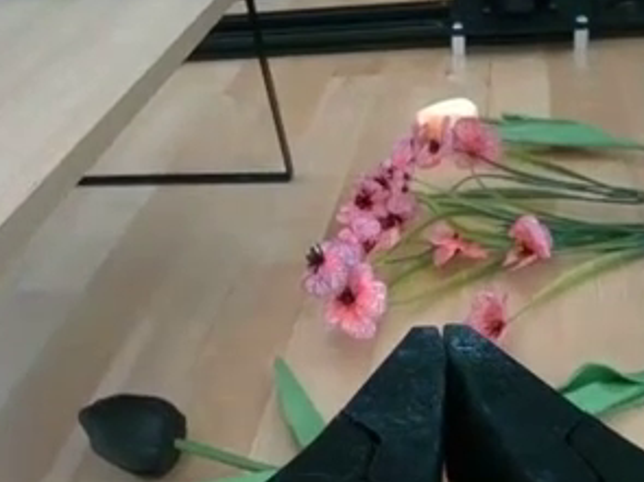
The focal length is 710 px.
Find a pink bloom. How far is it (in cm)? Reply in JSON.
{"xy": [354, 308], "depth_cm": 34.5}
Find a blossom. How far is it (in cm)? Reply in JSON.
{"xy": [452, 245], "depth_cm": 38.6}
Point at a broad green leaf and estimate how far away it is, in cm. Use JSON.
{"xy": [297, 406], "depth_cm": 33.0}
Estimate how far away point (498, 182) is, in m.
0.46
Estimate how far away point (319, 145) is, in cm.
53.5
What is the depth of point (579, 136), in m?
0.47
